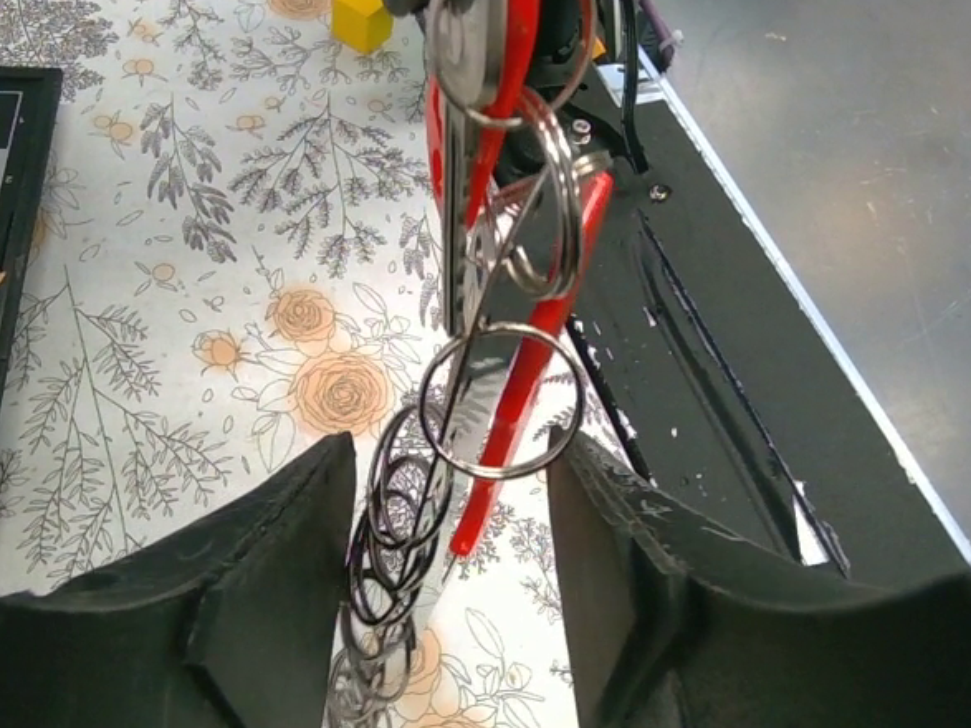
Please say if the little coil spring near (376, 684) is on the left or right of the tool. left
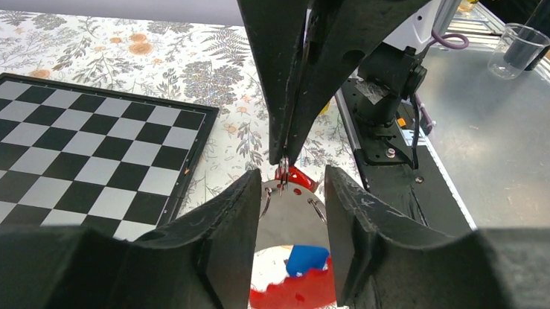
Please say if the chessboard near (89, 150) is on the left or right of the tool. left
